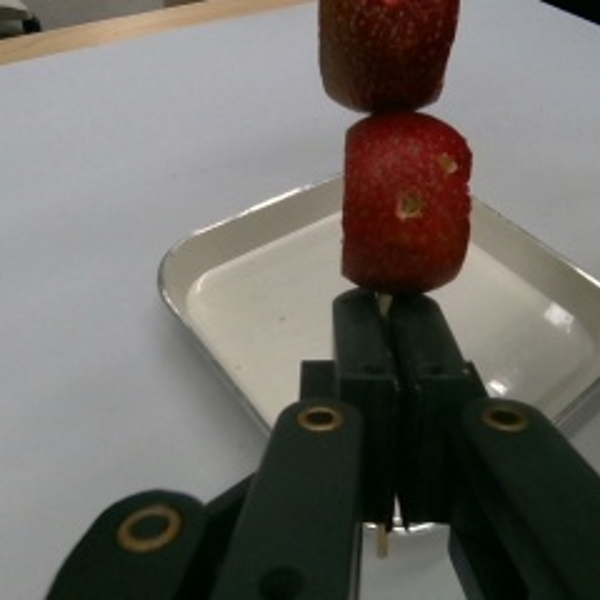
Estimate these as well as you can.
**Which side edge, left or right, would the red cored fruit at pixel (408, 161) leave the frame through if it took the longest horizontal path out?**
Left

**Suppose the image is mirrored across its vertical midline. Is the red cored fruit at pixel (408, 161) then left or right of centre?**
Left

